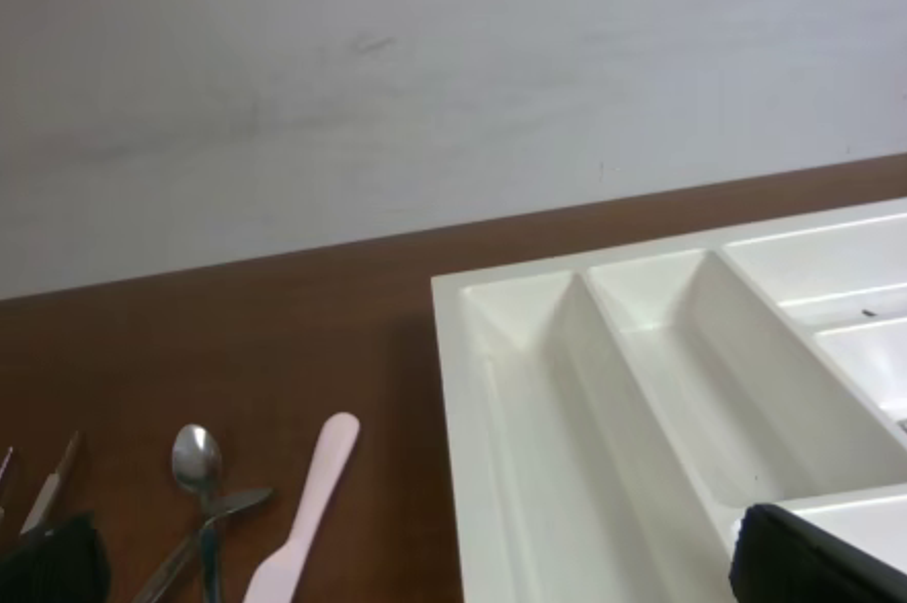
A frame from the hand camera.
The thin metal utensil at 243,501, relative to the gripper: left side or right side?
Left
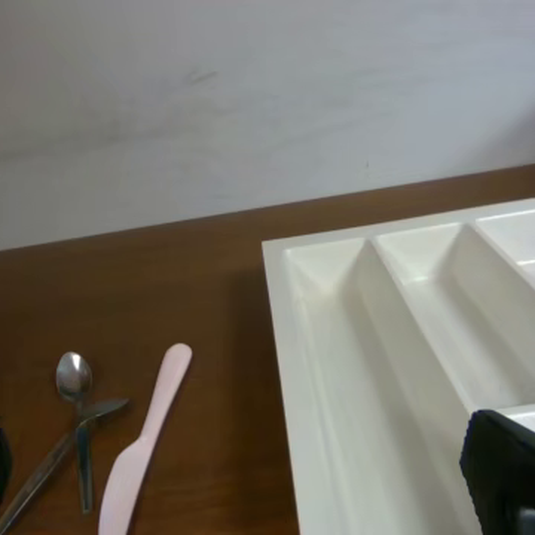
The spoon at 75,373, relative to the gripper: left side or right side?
Left
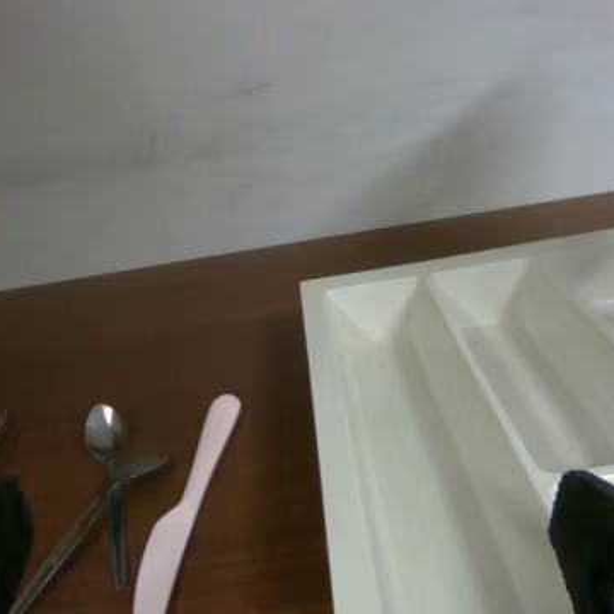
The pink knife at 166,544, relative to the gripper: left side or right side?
Left
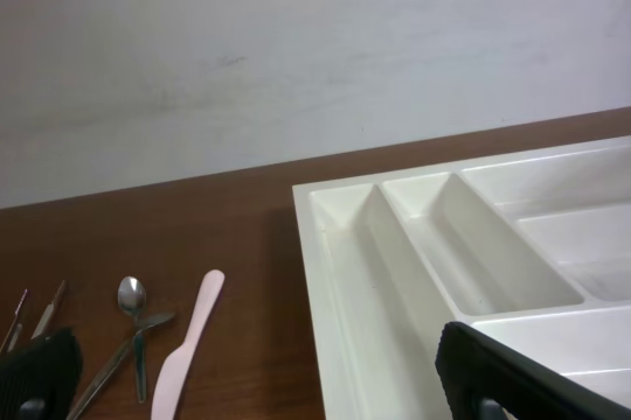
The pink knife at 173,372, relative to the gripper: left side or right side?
Left
